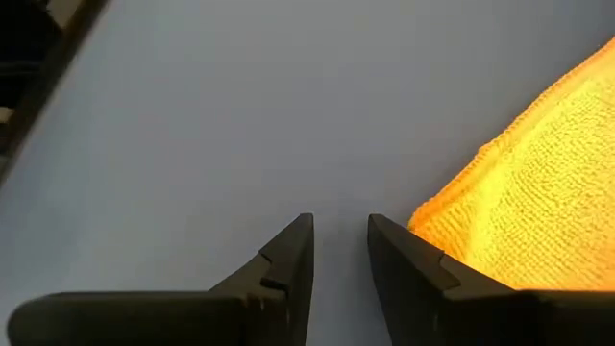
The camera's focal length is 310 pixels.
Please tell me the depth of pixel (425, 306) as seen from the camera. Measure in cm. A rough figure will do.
6cm.
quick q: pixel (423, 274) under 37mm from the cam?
No.
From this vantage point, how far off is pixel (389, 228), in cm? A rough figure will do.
9cm.
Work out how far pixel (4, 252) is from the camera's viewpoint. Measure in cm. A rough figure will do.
14cm.
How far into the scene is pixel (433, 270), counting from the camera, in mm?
66mm.
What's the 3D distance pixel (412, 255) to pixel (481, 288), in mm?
17mm.
